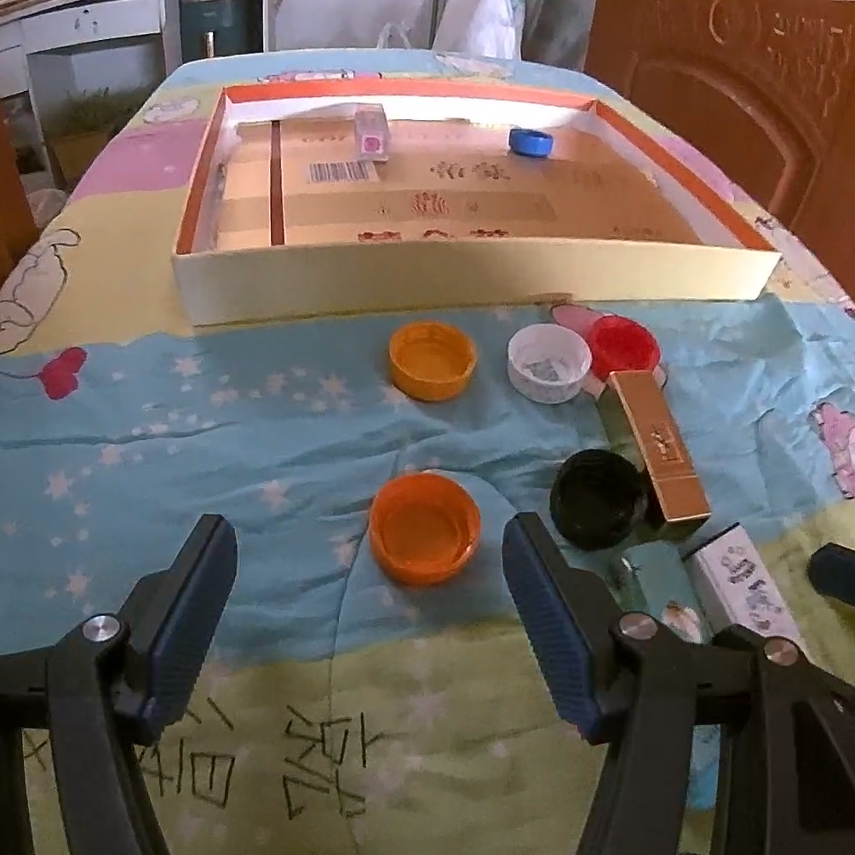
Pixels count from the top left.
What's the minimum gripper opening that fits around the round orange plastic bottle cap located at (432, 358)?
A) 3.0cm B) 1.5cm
A
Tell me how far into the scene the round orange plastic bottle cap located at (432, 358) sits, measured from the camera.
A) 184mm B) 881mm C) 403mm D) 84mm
A
